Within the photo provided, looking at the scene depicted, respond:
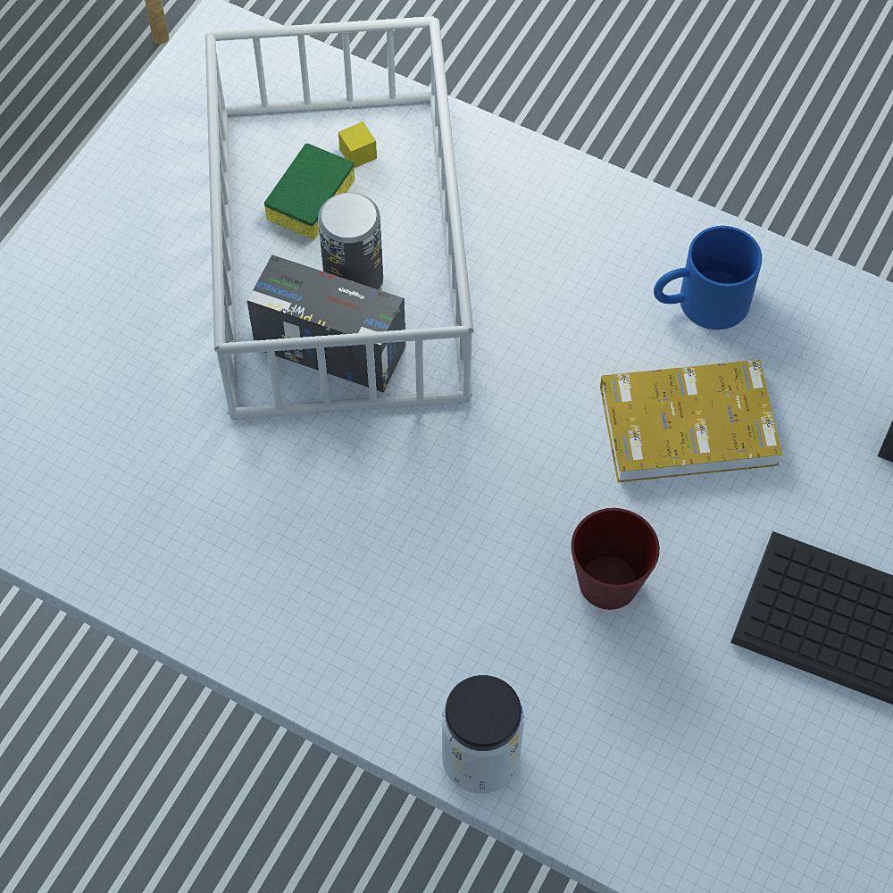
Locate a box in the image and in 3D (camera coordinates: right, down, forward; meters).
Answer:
(326, 312), at (-0.125, -0.139, 1.892)

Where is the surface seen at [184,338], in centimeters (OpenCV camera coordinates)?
(-28.7, -11.8, 198.9)

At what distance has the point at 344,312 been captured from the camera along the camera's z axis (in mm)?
1893

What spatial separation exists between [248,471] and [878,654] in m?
0.67

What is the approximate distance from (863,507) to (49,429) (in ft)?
2.83

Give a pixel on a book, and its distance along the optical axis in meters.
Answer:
(689, 421), 1.911 meters

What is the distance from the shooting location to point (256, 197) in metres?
2.08

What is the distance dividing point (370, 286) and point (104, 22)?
54.67 inches

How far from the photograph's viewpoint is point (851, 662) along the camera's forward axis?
178.7 centimetres

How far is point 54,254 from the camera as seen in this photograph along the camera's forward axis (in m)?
2.04

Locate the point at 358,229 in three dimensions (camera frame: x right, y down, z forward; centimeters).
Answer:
(-9.3, -22.9, 191.1)

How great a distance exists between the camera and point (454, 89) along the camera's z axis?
308.1cm

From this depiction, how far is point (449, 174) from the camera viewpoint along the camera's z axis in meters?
1.92

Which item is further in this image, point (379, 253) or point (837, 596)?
point (379, 253)

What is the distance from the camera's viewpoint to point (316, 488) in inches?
74.78

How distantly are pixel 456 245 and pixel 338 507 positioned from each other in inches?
11.75

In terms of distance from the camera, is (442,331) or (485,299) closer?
(442,331)

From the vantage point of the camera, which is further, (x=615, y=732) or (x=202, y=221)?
(x=202, y=221)

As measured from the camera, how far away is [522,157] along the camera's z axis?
6.925 feet
